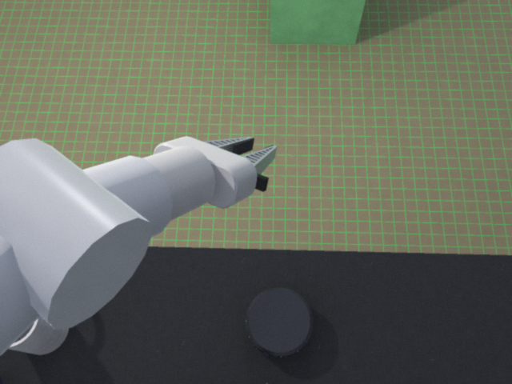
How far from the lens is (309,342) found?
65.6 cm

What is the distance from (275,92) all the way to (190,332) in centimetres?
126.2

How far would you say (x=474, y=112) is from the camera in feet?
5.72

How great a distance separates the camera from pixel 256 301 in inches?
25.32

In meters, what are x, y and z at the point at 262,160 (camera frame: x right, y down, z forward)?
(0.005, -0.027, 0.427)

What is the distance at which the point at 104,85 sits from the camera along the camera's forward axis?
182.7 centimetres

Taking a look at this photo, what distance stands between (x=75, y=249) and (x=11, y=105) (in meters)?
1.78

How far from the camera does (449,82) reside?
70.56 inches

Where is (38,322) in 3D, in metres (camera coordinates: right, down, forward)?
(-0.252, 0.151, 0.585)

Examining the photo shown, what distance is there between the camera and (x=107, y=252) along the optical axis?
261mm

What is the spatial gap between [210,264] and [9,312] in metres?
0.46

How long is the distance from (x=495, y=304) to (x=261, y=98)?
1.25m

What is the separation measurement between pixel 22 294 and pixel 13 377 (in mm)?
486

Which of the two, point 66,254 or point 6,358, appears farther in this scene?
point 6,358

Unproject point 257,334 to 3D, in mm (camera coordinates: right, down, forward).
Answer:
(1, 177, 627)

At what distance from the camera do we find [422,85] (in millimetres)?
1790

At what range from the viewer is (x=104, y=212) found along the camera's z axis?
0.26 metres

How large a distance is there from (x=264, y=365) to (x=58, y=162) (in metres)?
0.46

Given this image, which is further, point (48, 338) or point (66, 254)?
point (48, 338)

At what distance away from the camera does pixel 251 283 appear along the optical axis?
0.69 m

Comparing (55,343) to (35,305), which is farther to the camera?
(55,343)
